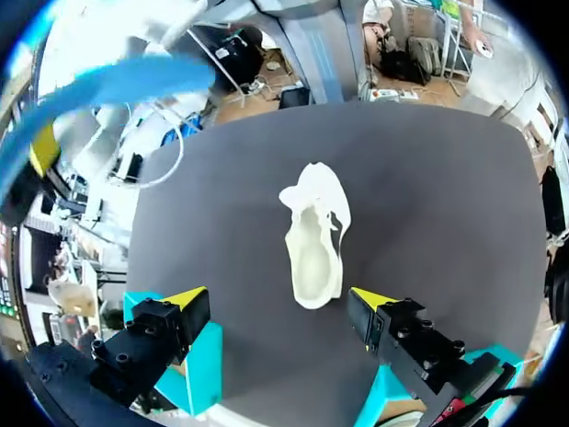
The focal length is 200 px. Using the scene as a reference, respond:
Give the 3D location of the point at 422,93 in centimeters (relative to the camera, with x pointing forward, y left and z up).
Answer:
(109.8, -117.5, 102.2)

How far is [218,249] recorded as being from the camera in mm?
508

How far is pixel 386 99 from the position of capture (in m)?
0.831

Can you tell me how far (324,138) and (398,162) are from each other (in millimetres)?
197

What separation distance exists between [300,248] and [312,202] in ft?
0.267

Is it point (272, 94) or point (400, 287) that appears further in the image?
point (272, 94)

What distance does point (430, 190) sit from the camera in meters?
0.341

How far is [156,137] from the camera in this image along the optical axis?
7.841 ft

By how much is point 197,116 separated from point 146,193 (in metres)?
1.467

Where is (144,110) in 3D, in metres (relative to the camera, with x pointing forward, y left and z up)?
(2.897, 2.933, 2.201)

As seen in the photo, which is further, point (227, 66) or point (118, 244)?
point (118, 244)

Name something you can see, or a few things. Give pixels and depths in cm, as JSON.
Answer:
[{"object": "white shoe", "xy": [313, 241], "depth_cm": 33.2}]

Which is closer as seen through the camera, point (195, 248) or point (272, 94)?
point (195, 248)

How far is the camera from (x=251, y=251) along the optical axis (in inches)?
18.41

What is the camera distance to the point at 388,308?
0.227 feet

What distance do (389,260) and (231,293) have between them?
1.263 ft

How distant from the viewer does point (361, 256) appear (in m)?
0.372

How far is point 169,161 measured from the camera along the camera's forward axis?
2.342ft
